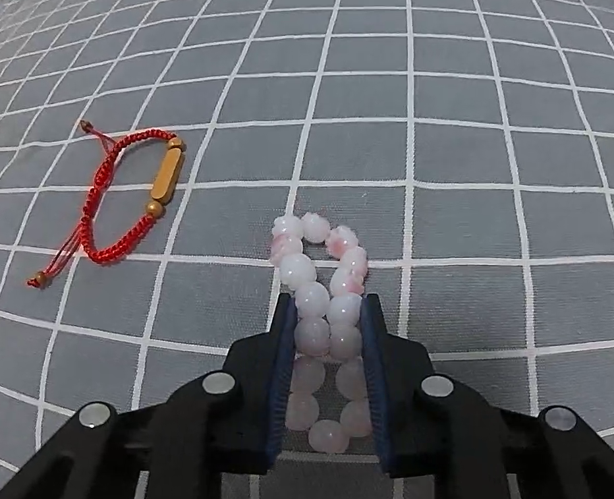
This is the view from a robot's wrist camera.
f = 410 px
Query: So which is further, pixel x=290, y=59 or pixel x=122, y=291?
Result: I'd go with pixel x=290, y=59.
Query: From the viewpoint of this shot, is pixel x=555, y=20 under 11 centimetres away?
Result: No
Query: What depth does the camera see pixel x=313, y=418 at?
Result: Approximately 13.1 centimetres.
